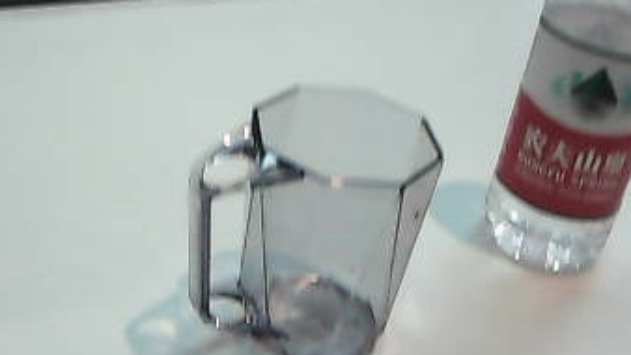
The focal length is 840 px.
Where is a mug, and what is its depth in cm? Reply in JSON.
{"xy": [331, 221], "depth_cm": 33.1}
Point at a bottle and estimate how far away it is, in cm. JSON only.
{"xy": [594, 51], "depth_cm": 39.2}
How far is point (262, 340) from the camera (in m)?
0.38
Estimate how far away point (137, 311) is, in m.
0.39
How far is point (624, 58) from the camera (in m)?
0.39
